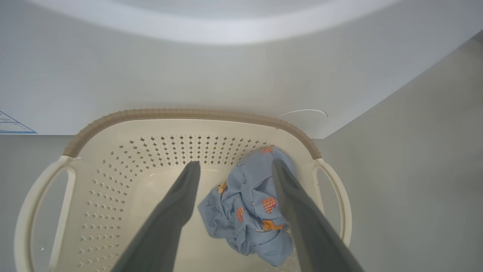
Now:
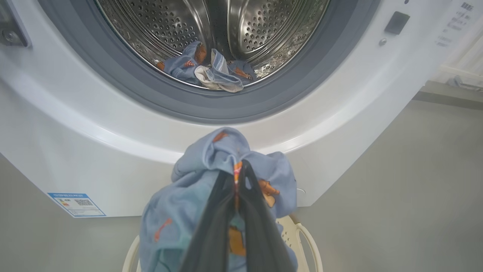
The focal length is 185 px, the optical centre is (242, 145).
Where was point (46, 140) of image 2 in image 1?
out of view
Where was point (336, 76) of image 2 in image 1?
out of view
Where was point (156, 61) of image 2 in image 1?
out of view
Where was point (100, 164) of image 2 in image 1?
out of view
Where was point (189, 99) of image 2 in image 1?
out of view
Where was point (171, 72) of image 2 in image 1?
out of view
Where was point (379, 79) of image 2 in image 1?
out of view
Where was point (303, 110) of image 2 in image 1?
out of view
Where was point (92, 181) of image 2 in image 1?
out of view
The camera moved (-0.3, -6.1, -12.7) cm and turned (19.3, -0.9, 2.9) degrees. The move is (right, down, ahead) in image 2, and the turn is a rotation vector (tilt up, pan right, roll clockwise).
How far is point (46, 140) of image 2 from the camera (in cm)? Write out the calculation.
Same point in image 1: out of view, so can't triangulate
Depth ~ 22.8 cm
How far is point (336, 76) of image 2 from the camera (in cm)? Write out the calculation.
Same point in image 1: out of view, so can't triangulate
Depth ~ 24.4 cm
